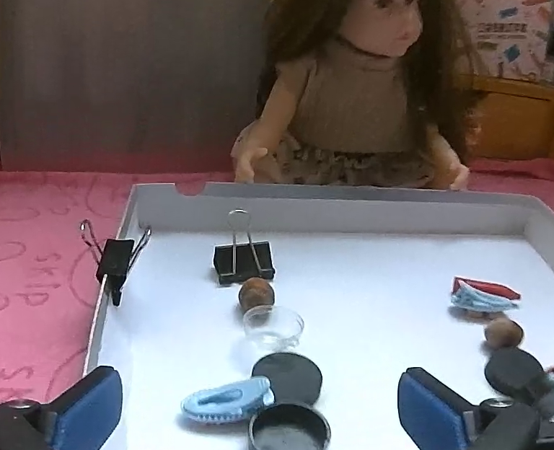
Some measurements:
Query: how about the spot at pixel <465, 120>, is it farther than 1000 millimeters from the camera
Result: No.
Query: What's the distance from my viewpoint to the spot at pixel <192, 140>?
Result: 465 millimeters, roughly.
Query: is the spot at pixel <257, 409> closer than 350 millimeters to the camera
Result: Yes.
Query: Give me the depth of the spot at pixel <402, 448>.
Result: 221 millimeters or so.
